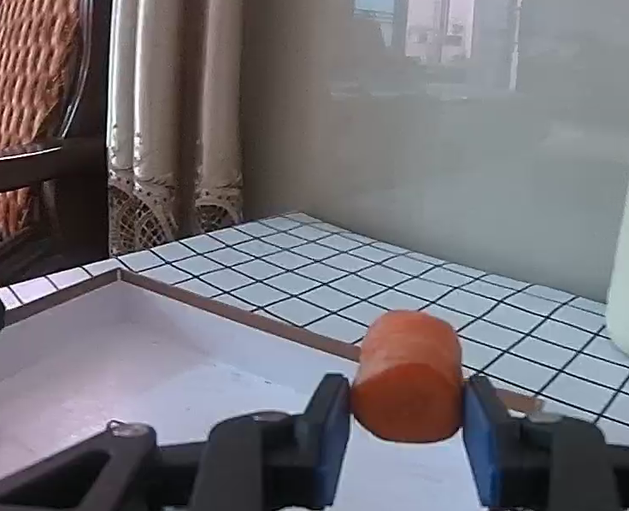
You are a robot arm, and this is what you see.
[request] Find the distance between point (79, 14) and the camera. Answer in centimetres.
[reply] 90.6 cm
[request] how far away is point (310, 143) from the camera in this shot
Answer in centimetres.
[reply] 80.6 cm
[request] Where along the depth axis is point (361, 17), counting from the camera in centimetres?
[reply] 71.4 cm
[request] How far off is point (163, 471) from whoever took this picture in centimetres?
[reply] 9.1 cm
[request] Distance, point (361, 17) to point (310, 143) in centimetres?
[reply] 17.5 cm
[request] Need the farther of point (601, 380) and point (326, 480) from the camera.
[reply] point (601, 380)
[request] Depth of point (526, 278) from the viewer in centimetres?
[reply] 63.1 cm
